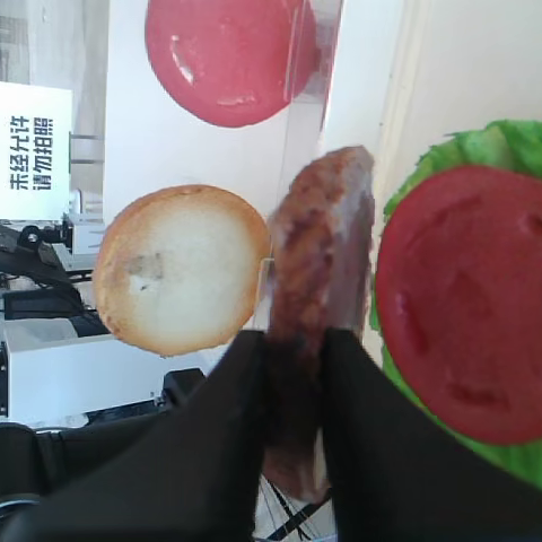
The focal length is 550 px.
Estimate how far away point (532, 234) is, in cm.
14.6
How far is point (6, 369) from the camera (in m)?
0.890
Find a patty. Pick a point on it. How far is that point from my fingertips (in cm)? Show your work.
Where the fingertips would meet: pixel (293, 365), depth: about 12.2 cm
Patty: pixel (321, 247), depth: about 10.9 cm
Ahead = object depth - fingertip depth = 10.9 - 12.2 = -1.3 cm
Right of the fingertips: about 0.5 cm
Down from the fingertips: about -2.6 cm
Straight-line distance = sqrt(ahead^2 + right^2 + down^2) = sqrt((-1.3)^2 + 0.5^2 + (-2.6)^2) = 2.9 cm
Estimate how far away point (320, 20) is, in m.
0.254
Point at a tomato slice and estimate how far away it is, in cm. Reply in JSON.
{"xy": [500, 317], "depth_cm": 15.5}
